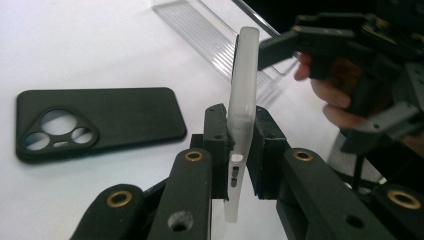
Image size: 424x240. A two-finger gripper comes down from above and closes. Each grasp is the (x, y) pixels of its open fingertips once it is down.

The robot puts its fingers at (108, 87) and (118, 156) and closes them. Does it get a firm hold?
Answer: Yes

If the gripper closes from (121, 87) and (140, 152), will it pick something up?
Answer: Yes

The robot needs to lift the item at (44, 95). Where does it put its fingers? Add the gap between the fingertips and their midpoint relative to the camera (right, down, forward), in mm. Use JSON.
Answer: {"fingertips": [[106, 87], [119, 156]], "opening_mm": 90, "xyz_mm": [-112, -1, 243]}

